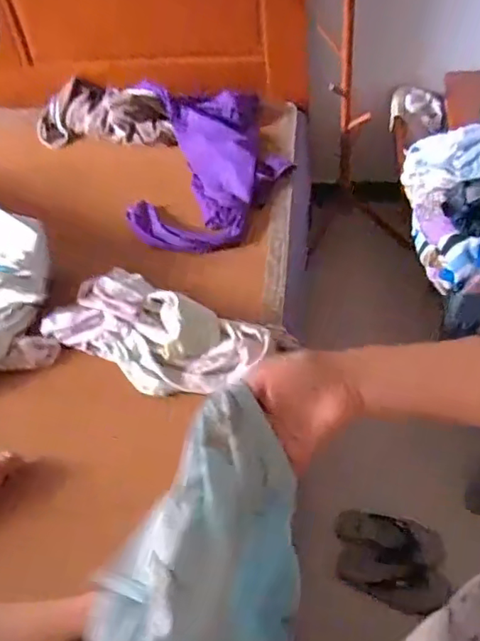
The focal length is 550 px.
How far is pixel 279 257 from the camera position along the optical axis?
141.7cm

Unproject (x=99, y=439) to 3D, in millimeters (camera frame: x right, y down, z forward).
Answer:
(-274, 254, 1118)

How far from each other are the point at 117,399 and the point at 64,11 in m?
1.36

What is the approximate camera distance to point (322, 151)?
1883 millimetres

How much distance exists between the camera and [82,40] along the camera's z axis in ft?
6.58

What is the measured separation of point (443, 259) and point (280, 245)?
0.39 meters

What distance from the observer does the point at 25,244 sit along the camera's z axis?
4.256 ft

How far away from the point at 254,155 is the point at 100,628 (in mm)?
1424

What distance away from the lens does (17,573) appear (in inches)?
39.25

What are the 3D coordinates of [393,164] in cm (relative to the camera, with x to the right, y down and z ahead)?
(53.4, -49.7, 193.3)

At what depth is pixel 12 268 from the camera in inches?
49.33

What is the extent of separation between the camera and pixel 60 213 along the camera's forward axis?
7.829 feet

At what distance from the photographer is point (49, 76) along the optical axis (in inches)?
84.48

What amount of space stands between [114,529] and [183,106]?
1.24 meters

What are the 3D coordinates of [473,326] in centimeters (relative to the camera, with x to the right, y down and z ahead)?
(58.8, 2.9, 132.8)

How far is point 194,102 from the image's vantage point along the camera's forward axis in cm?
182.6
